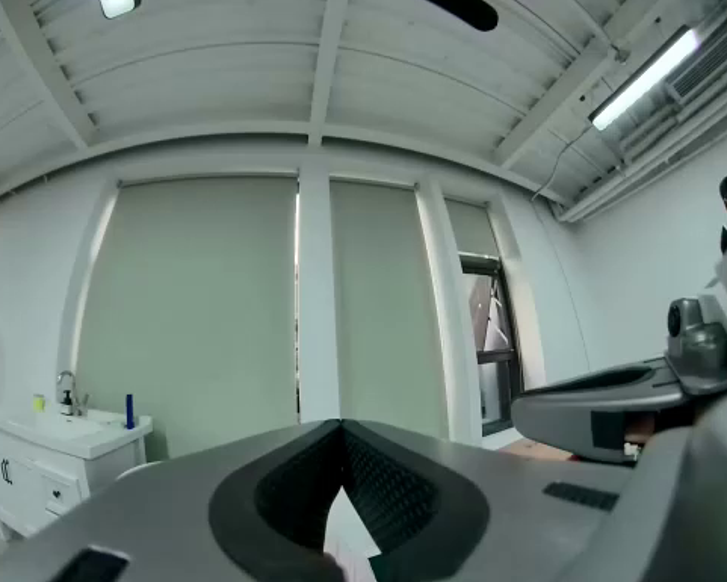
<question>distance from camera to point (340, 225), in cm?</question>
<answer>166.3 cm</answer>
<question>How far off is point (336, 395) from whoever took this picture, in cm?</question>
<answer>113.3 cm</answer>
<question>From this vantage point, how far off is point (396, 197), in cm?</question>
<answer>192.1 cm</answer>
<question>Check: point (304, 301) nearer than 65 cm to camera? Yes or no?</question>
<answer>no</answer>
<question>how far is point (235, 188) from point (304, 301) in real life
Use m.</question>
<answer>1.102 m</answer>
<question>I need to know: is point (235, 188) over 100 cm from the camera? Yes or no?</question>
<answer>yes</answer>
